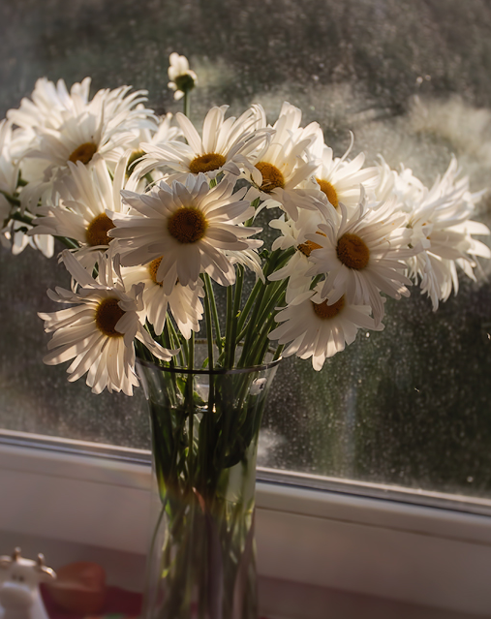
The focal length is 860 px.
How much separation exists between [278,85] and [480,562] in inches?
18.5

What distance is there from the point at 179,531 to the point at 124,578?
0.24m

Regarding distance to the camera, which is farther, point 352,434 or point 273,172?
point 352,434

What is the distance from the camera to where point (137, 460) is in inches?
34.4

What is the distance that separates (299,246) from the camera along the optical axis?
582 millimetres

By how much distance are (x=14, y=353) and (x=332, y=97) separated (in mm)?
434

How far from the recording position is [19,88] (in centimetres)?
94

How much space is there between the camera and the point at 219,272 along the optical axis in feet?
1.81

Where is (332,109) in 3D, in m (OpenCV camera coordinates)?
(0.08, -0.18, 0.80)

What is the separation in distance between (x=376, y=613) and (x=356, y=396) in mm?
199

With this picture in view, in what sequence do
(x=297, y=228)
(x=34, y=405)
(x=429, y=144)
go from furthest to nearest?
(x=34, y=405)
(x=429, y=144)
(x=297, y=228)

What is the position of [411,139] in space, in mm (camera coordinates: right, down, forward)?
(148, -152, 783)

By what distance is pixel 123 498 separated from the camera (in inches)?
34.2

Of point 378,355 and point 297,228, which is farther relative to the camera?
point 378,355

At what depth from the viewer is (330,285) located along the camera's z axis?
55cm

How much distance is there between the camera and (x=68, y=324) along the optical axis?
603 millimetres

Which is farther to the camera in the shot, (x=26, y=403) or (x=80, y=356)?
(x=26, y=403)

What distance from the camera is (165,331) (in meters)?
0.66

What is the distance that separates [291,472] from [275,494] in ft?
0.10

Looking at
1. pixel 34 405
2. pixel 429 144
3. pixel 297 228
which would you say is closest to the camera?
pixel 297 228

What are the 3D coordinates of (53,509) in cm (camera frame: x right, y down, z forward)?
(-20, 21, 90)

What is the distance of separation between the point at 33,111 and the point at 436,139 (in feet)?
1.16

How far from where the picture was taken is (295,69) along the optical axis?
816 mm
